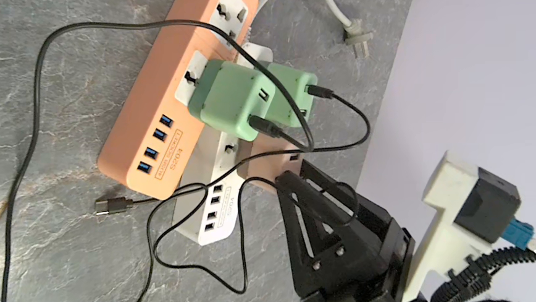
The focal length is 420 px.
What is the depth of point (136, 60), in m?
0.282
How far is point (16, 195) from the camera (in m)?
0.240
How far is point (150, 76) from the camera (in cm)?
27.5
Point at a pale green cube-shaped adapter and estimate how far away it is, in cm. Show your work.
Pixel: (234, 91)
Opposite edges: (197, 82), (266, 112)
Size in the image = sqrt((266 - 197)^2 + (112 - 82)^2) = 75 px
Real size ≈ 5.1 cm
Distance from the camera = focal length * real size / size in the image = 420 * 5.1 / 75 = 28.6 cm
